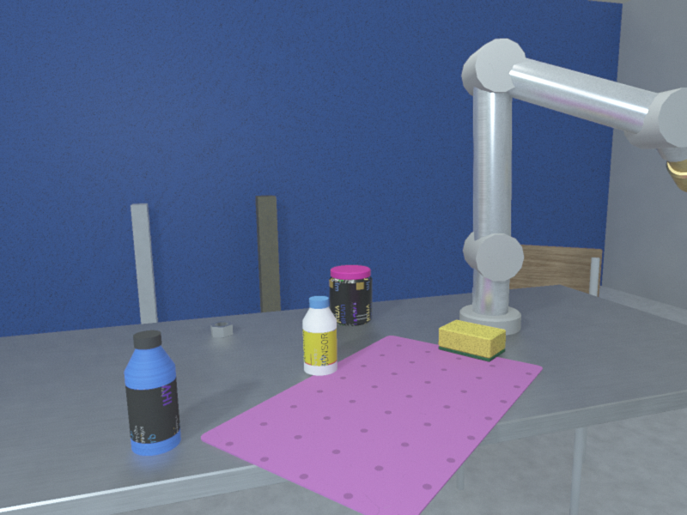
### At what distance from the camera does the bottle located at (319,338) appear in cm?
~78.4 centimetres.

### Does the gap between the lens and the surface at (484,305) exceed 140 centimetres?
Nope.

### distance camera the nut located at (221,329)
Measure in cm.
~98.2 centimetres.

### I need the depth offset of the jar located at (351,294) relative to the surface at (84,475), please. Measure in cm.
~47.4 centimetres.

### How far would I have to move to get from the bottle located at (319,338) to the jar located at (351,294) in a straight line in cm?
~25.0 centimetres.

